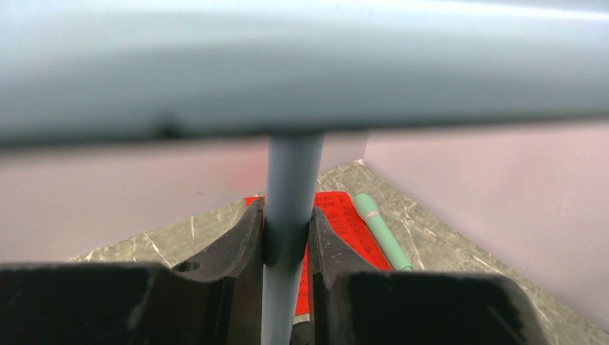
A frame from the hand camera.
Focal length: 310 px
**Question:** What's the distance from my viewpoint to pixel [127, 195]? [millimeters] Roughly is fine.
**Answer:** The depth is 525mm.

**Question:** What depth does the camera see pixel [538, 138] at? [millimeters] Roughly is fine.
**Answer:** The depth is 558mm.

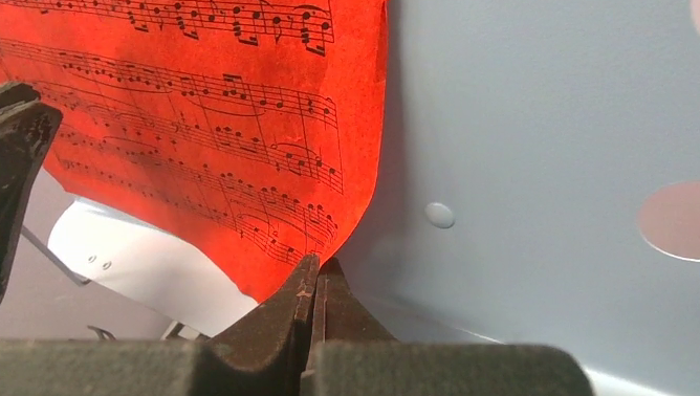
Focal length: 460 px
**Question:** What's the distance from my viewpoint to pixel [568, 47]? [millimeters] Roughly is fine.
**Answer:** The depth is 85mm.

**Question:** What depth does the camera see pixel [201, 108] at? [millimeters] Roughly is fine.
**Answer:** The depth is 149mm.

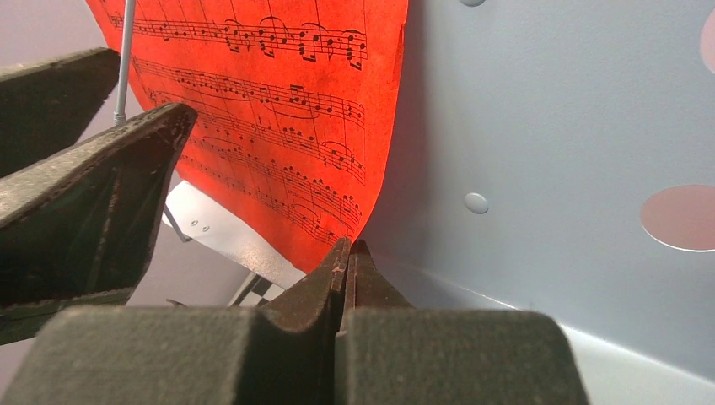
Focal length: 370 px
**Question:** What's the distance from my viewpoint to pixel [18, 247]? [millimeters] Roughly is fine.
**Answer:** The depth is 116mm.

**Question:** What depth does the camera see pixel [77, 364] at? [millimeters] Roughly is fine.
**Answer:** The depth is 30mm.

